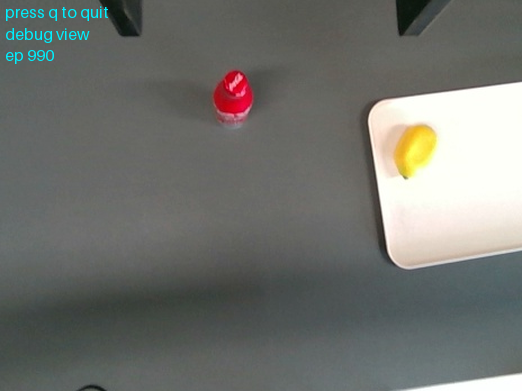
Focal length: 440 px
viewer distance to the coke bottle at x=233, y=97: 21.4 inches
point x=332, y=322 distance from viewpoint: 27.0 inches
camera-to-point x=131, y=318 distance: 25.9 inches
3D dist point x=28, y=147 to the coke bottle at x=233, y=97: 13.3 inches
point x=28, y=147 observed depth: 25.2 inches
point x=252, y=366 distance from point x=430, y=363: 11.1 inches
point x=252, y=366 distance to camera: 26.6 inches
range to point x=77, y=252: 25.6 inches
